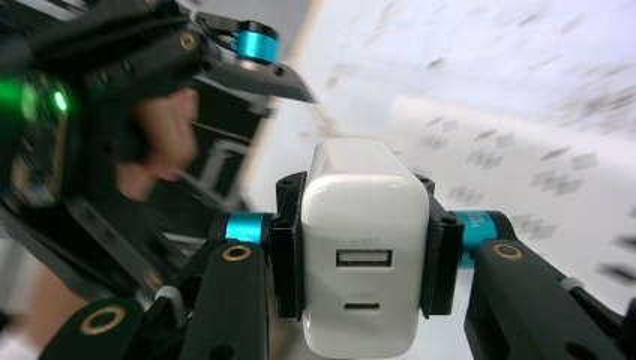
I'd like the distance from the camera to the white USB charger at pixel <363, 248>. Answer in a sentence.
Its depth is about 7.9 centimeters.

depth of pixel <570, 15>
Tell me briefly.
Approximately 20.8 centimeters.

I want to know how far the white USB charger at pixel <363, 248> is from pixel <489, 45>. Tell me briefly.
Roughly 24.2 centimeters in a straight line.

